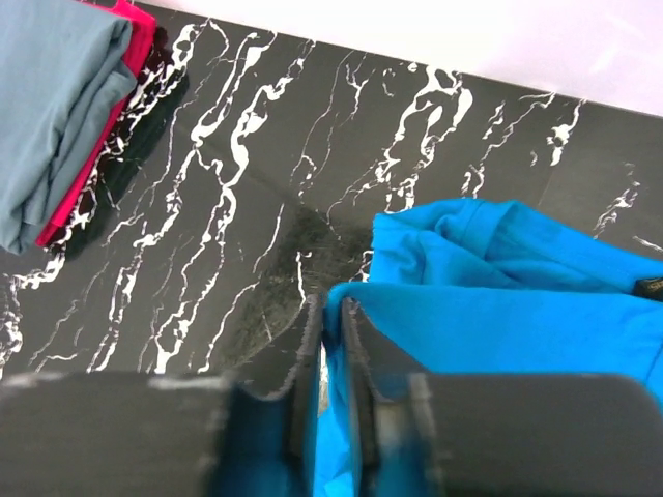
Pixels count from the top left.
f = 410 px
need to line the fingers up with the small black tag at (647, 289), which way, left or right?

right

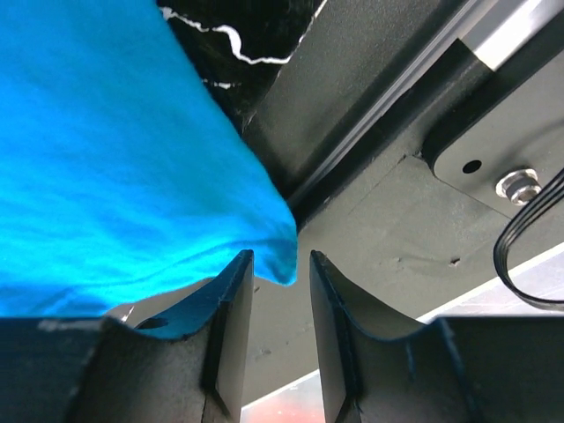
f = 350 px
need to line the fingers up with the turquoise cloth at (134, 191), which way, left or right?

left

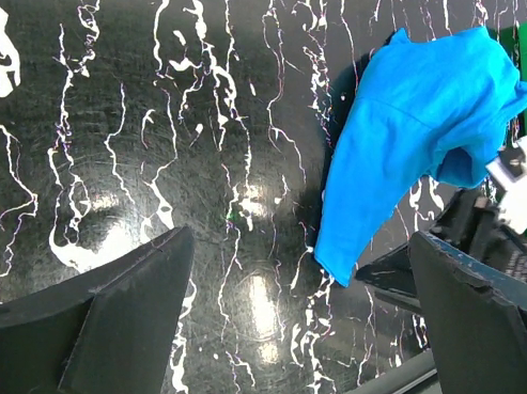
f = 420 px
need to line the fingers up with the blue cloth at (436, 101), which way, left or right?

right

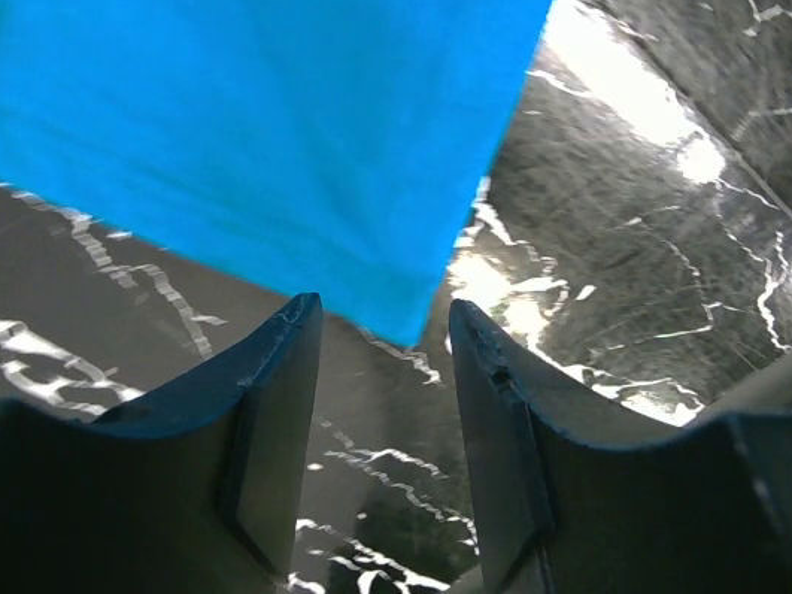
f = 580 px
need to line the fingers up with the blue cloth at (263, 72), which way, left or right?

left

